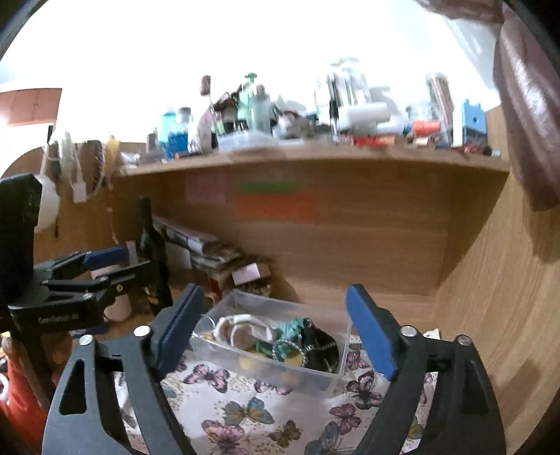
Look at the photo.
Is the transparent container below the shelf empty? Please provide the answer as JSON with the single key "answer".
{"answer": "no"}
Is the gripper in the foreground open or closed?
The gripper is open.
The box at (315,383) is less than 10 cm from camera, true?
no
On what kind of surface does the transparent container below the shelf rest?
It rests on a surface covered with a light cloth printed with butterflies.
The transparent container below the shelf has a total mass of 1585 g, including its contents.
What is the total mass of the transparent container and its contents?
The total mass of the container and its contents is 1585 g.
